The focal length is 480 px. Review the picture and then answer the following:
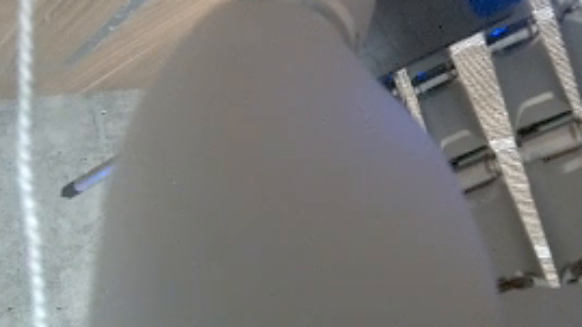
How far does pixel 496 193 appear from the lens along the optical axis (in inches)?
4.74

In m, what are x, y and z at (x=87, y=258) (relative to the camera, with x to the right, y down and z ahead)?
(-0.357, 0.160, 0.940)

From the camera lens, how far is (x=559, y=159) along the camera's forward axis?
107mm

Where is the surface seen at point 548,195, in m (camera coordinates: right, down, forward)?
(0.061, 0.007, 0.105)

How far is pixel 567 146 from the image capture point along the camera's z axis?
10.6 centimetres

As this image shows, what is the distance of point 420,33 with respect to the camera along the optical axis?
124 mm

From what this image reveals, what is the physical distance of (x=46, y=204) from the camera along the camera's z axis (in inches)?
36.29

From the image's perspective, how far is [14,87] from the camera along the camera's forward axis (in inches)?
32.37

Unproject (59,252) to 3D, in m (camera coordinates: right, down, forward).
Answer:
(-0.394, 0.144, 0.917)

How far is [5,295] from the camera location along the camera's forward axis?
0.865 metres

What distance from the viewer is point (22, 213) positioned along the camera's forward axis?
0.899 metres

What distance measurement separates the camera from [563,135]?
0.353 ft
